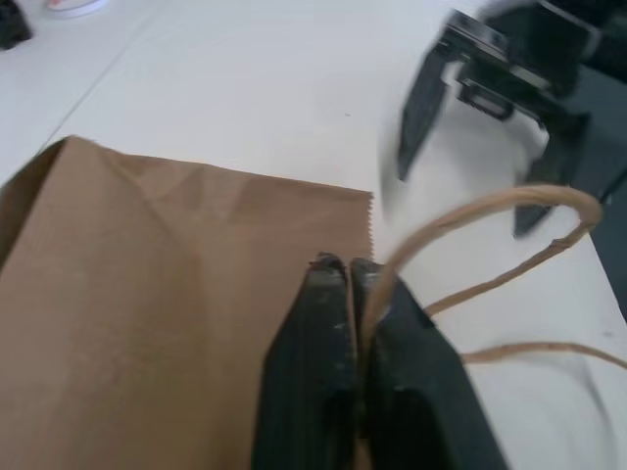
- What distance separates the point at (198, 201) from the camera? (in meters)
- Roughly 0.178 meters from the viewpoint.
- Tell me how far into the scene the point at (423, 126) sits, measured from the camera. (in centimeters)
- I'd say 20.0 centimeters.
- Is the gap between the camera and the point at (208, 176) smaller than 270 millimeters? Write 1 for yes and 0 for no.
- 1
